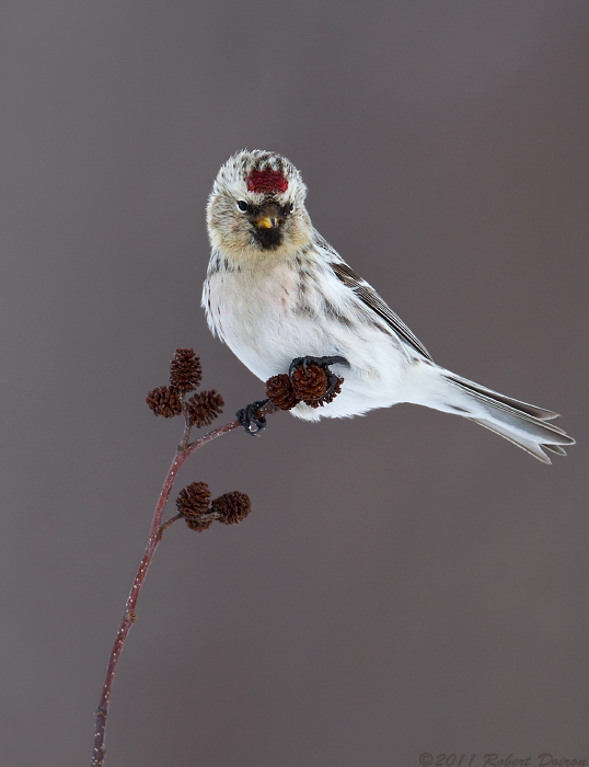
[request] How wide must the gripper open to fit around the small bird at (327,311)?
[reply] 0.052 metres
